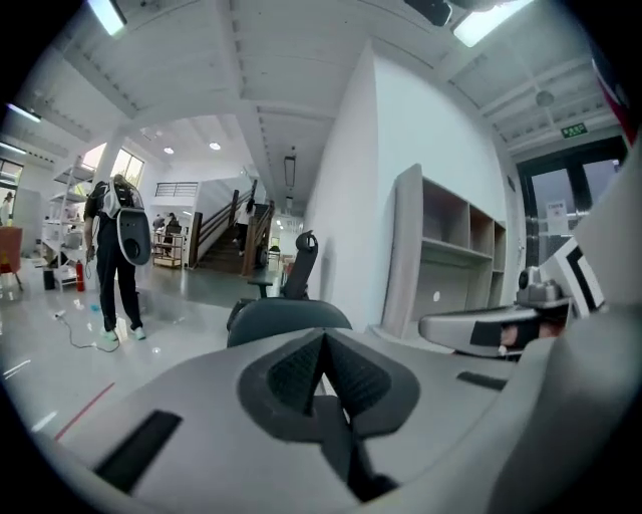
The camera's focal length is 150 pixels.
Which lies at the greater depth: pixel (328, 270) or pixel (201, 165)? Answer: pixel (201, 165)
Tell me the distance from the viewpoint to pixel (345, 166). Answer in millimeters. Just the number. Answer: 943
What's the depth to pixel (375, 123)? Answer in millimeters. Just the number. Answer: 518
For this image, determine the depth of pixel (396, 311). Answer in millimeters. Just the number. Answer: 463
